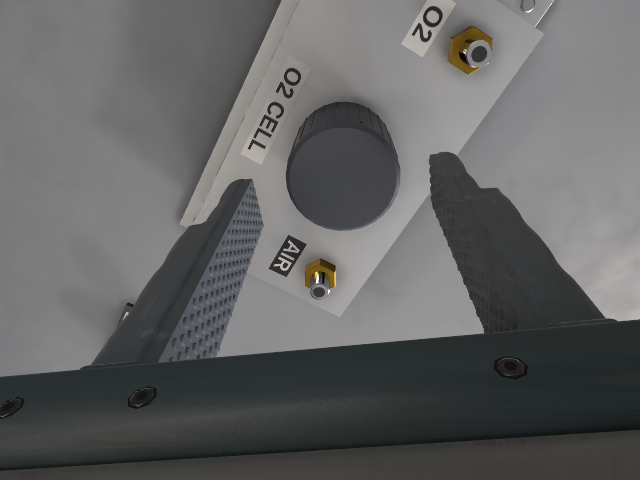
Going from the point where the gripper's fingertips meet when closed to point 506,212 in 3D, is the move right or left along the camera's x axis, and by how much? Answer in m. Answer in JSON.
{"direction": "right", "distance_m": 0.045}

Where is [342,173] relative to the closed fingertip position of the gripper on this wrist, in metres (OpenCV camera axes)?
(0.000, -0.009, 0.008)

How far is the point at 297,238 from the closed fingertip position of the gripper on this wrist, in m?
0.09

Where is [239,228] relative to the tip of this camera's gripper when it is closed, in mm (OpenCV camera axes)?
(-41, 17, -30)

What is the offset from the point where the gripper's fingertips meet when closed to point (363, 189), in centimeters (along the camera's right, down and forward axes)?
(1.0, -0.2, 1.1)

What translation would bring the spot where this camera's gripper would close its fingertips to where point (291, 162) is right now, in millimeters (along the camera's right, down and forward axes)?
(-23, -14, 7)

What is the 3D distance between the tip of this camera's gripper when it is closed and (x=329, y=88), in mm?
69

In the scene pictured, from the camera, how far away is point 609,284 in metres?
0.36

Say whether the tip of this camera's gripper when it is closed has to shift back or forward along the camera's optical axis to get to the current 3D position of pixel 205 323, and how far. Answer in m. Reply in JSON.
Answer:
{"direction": "back", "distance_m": 0.077}

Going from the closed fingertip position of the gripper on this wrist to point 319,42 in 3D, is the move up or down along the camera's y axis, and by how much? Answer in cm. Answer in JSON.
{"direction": "up", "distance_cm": 7.8}

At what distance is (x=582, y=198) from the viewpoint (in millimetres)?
331

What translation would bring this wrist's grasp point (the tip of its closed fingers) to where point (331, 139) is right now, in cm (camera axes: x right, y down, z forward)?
(-0.5, -2.3, 0.1)

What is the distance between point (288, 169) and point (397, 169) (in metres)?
0.05

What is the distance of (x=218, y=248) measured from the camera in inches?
5.91

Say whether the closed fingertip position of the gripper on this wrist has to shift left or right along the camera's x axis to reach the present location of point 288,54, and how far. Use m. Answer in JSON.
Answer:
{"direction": "left", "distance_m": 0.026}

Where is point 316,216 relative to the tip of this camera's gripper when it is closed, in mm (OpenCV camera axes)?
(-12, 10, 19)

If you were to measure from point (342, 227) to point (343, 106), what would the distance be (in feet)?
0.20

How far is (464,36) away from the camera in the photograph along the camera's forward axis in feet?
0.73

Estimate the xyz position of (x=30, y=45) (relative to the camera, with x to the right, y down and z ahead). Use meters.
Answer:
(-0.187, -0.126, 0.300)

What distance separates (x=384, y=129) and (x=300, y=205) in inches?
2.25
